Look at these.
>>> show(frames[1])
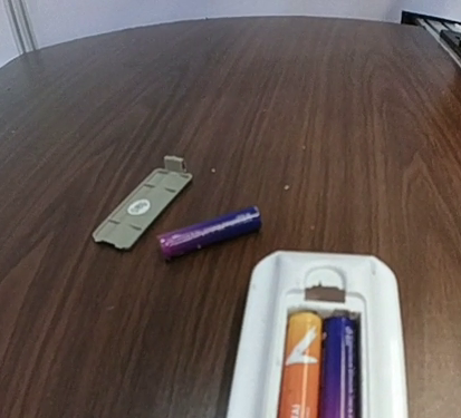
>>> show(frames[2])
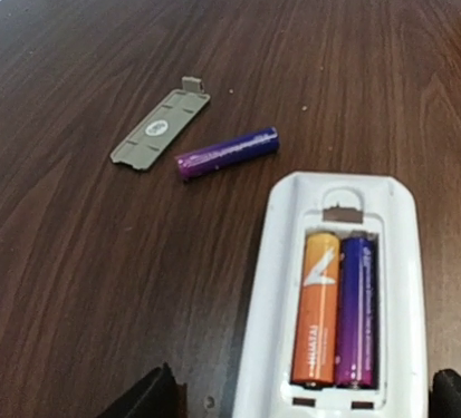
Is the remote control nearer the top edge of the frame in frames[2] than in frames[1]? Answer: Yes.
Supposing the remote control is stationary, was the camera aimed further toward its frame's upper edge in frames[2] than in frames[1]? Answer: No.
